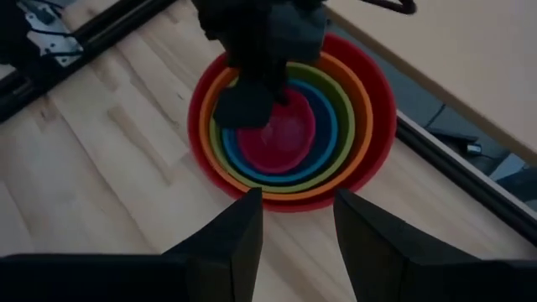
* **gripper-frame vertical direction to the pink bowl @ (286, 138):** down
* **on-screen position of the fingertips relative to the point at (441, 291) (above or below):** above
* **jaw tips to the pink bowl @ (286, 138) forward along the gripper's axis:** 27.7 cm
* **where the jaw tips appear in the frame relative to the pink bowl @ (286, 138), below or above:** below
